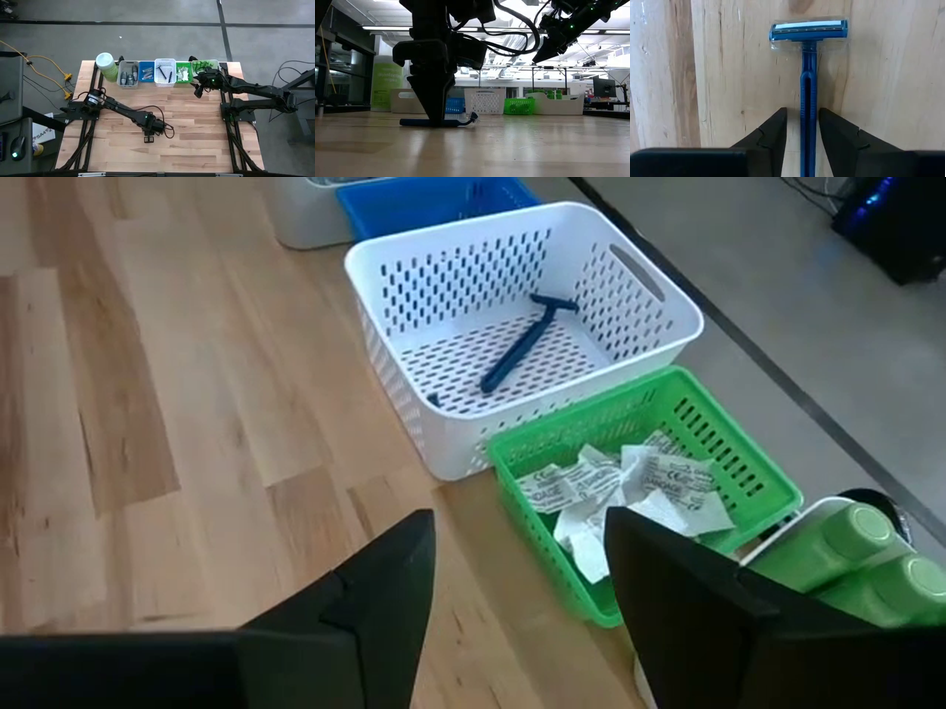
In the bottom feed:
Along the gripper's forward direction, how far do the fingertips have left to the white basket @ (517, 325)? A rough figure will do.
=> 0.31m
